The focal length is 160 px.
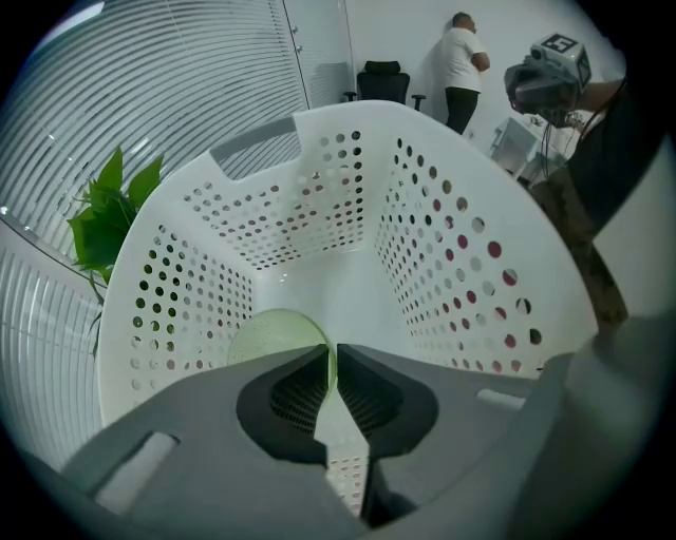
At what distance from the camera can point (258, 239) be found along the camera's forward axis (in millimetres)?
207

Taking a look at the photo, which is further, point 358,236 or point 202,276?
point 358,236

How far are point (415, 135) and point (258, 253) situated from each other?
0.788 feet

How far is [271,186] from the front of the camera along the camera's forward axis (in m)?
0.149

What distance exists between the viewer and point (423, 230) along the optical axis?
4.84 inches

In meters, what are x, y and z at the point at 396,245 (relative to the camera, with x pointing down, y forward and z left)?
(-0.027, 0.180, -0.071)

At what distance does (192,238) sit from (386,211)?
0.236 m

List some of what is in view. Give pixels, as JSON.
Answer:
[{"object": "pale green cup", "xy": [277, 335]}]

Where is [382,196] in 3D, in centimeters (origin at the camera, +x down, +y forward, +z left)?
(-8.6, 17.8, -5.6)

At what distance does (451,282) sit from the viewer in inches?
4.01

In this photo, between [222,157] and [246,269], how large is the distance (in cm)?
17.9

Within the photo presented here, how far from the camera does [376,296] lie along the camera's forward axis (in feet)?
0.792

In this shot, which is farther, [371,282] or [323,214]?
[371,282]

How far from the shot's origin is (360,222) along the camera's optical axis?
22.4cm

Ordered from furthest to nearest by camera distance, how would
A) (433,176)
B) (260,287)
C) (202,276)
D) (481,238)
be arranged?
(260,287), (202,276), (433,176), (481,238)

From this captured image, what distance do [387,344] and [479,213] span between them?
0.209 metres

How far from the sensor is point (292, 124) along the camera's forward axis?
0.344 ft

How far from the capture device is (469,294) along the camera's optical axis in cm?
8.5
